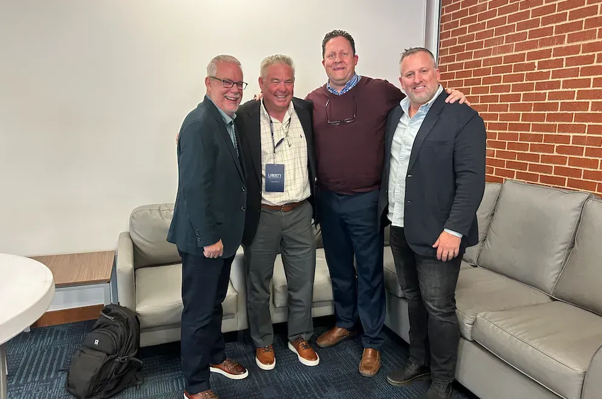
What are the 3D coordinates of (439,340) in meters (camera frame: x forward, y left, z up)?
(2.10, -0.67, -0.68)

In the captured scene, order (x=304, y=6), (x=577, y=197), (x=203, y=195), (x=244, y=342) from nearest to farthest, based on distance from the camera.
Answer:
(x=203, y=195)
(x=577, y=197)
(x=244, y=342)
(x=304, y=6)

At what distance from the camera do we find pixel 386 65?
3.60 m

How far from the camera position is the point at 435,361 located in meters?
2.14

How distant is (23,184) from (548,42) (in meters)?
3.47

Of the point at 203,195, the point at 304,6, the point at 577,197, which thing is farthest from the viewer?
the point at 304,6

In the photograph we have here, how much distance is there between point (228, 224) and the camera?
2012mm

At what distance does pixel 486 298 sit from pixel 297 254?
40.6 inches

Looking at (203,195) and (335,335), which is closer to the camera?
(203,195)

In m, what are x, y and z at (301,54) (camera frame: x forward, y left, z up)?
(3.33, 0.00, 1.12)

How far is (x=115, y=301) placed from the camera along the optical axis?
109 inches

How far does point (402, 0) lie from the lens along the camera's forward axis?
11.6 ft

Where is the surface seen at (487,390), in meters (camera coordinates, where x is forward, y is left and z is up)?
(2.06, -0.88, -0.91)

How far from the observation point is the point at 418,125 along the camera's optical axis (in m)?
2.03

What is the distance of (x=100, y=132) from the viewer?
296 centimetres

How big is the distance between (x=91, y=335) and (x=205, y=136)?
1305mm

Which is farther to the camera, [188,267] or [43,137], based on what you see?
[43,137]

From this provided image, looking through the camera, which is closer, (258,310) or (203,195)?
(203,195)

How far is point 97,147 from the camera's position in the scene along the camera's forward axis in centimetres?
297

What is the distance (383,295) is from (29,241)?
237 centimetres

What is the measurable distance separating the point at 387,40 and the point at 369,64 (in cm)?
25

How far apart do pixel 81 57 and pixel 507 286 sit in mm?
2991

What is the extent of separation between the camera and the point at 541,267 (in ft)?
7.79
